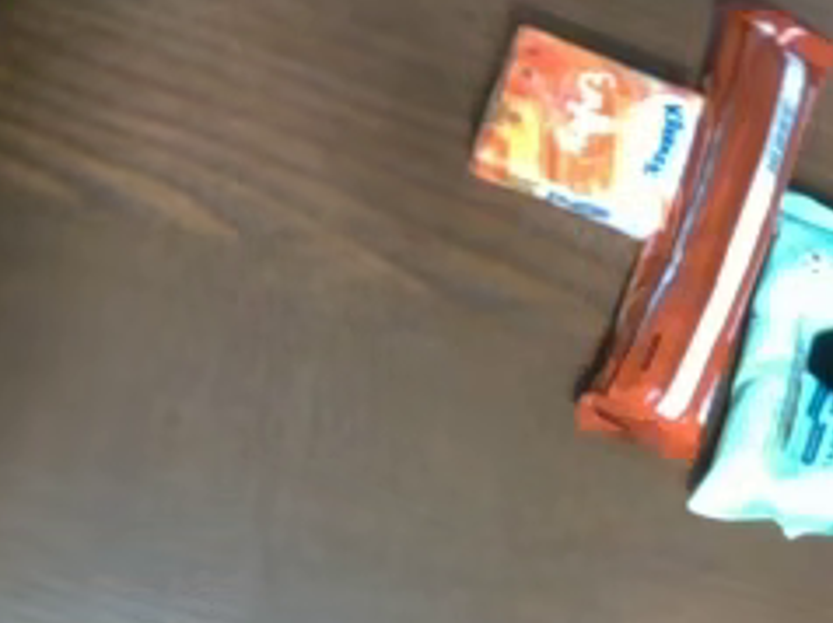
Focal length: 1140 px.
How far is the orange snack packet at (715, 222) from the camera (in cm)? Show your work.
True span ≈ 17.7 cm
Endpoints: (634, 440), (792, 17)
Span in the image = √((792 - 634)² + (440 - 17)²) = 452 px
Depth = focal length · true span / span in the image = 1140 · 17.7 / 452 = 44.6 cm
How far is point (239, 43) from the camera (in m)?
0.432
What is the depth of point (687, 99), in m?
0.421
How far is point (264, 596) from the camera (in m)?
0.418
